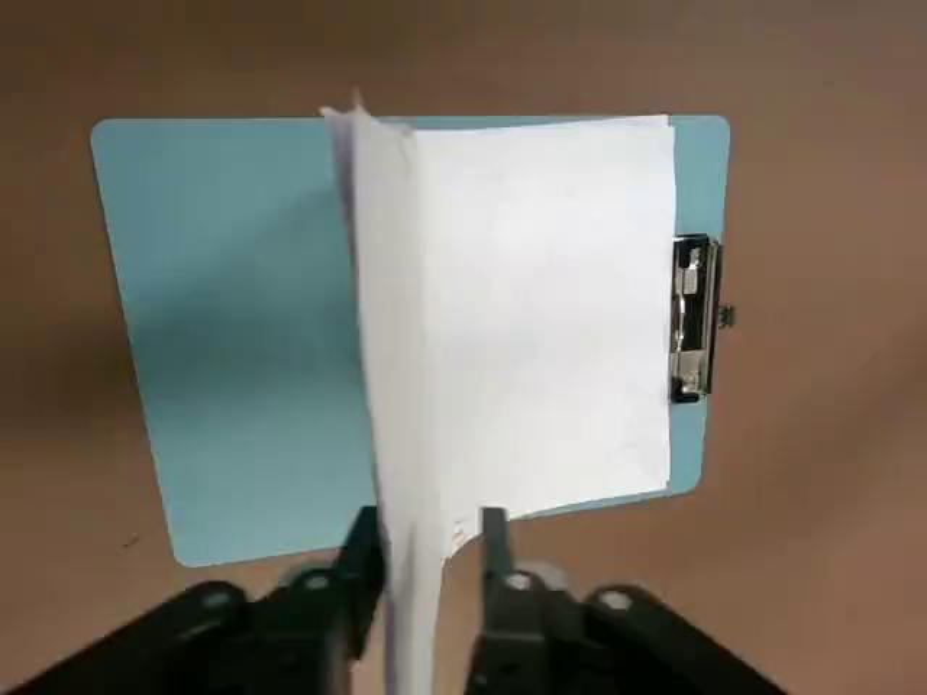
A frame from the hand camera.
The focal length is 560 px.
* **lateral and vertical TCP move to the clip:** 13.6 centimeters right, then 5.1 centimeters up
* **distance from fingertips to the clipboard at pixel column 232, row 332:** 16.9 centimeters
* **gripper advance to level with the paper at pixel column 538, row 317:** 15.6 centimeters
* **TCP lateral offset to the paper:** 4.4 centimeters right
* **depth reading for the clip:** 32.1 centimeters
* **the paper vert. offset from the gripper's centerline, wrist cam:** 5.2 centimeters up
